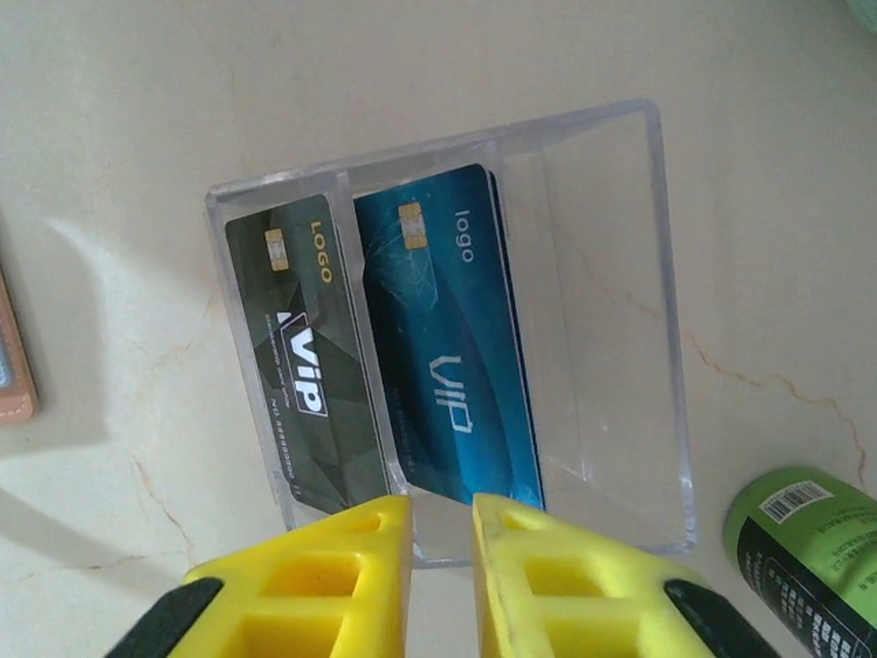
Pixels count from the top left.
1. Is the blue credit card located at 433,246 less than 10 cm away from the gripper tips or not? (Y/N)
Y
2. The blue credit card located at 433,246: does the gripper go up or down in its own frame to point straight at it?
up
